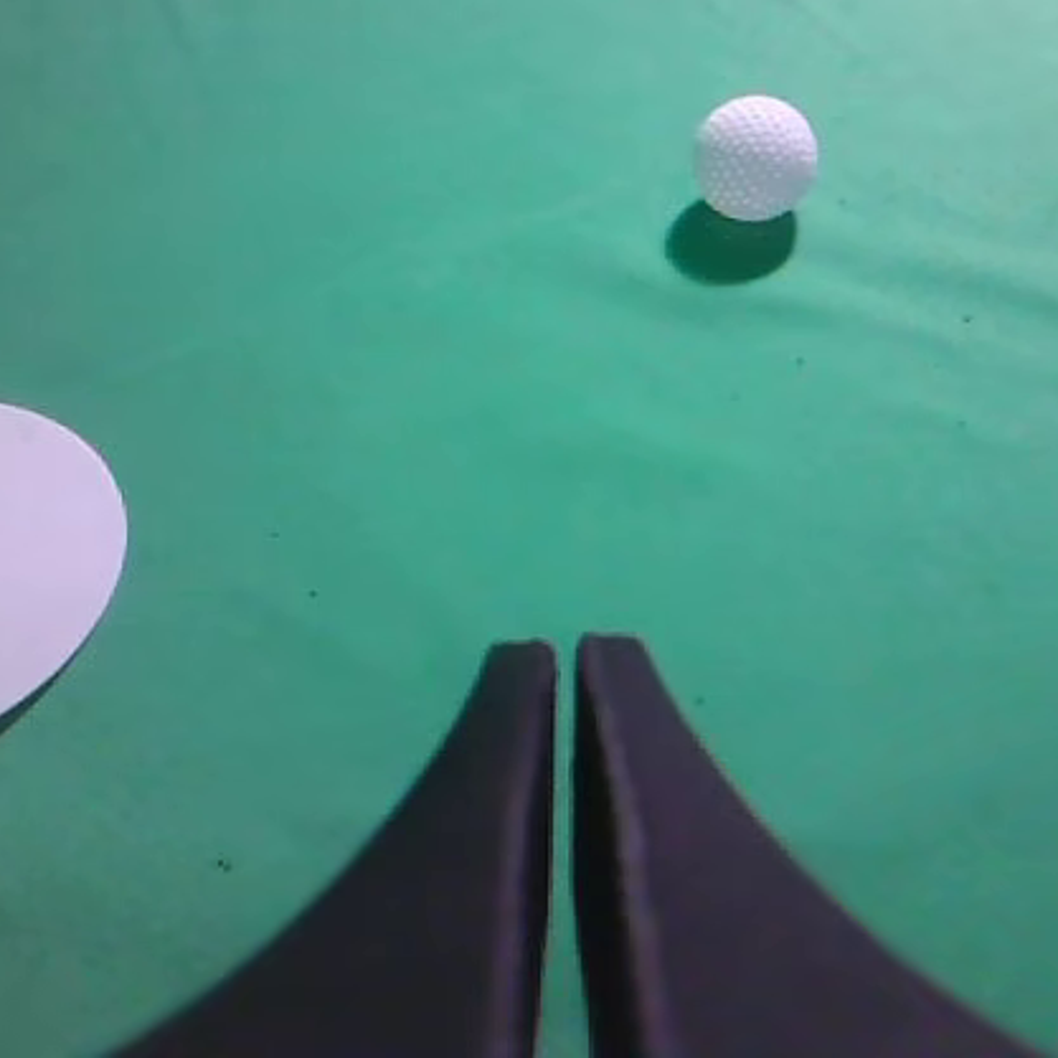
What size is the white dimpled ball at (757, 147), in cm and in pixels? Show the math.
Real size: about 3.8 cm
Edges: (757, 97), (757, 219)
Size in the image = 219 - 97 = 122 px
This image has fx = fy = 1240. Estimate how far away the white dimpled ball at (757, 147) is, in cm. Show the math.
Depth = focal length * real size / size in the image = 1240 * 3.8 / 122 = 38.6 cm
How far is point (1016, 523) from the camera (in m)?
0.331
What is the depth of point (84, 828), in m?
0.298
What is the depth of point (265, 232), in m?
0.431
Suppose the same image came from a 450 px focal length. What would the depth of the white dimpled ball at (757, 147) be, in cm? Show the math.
Depth = focal length * real size / size in the image = 450 * 3.8 / 122 = 14.0 cm
